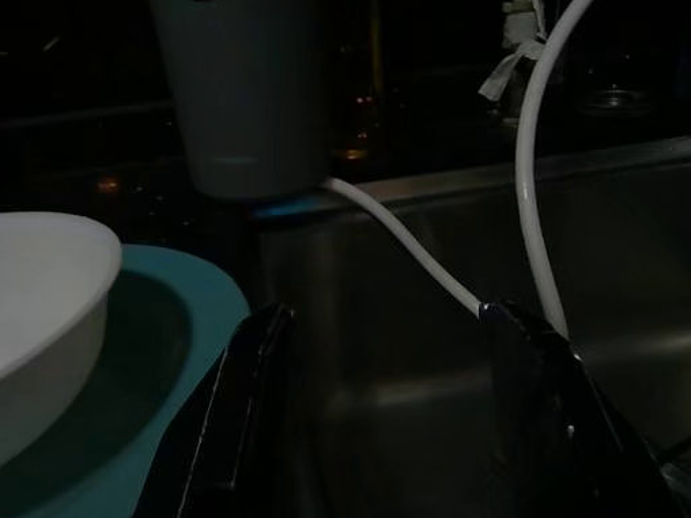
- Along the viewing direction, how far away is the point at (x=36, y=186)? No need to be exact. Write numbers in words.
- Forty-six centimetres.
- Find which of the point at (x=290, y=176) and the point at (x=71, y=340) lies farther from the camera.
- The point at (x=290, y=176).
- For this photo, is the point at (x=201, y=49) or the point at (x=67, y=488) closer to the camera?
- The point at (x=67, y=488).
